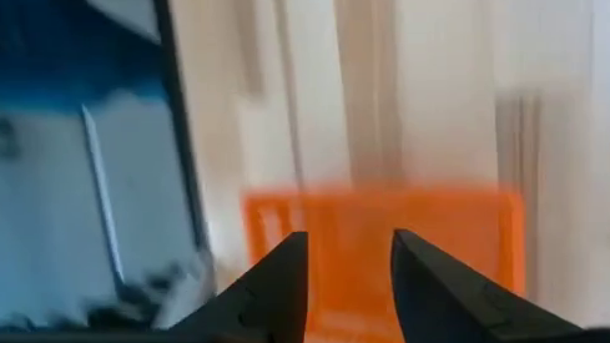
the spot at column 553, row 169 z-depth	20.9 centimetres.
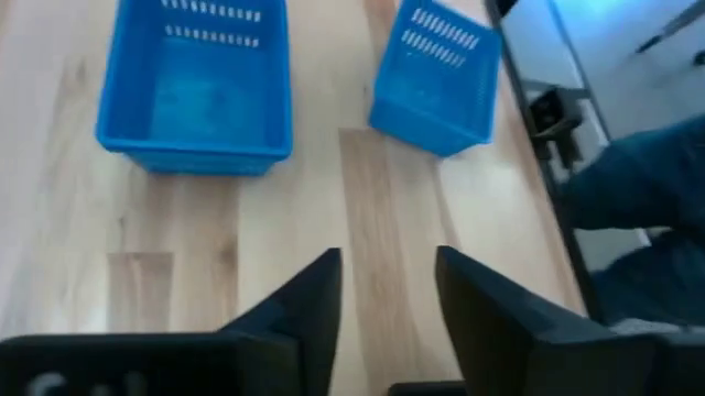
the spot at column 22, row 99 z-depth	25.7 centimetres.
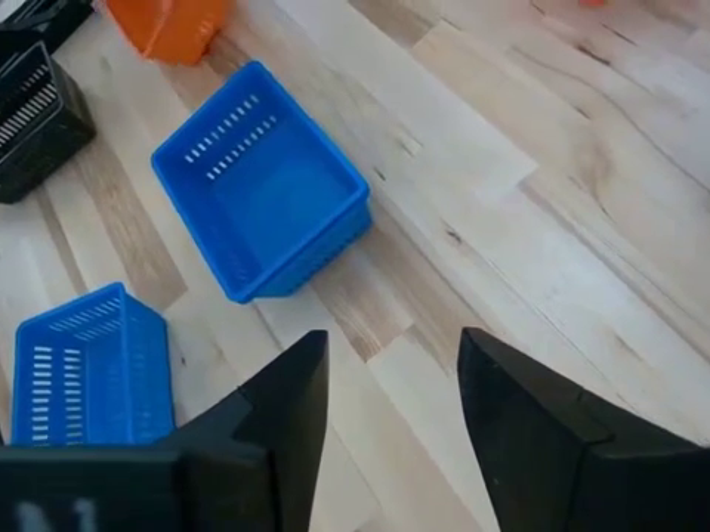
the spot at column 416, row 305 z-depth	32.4 centimetres.
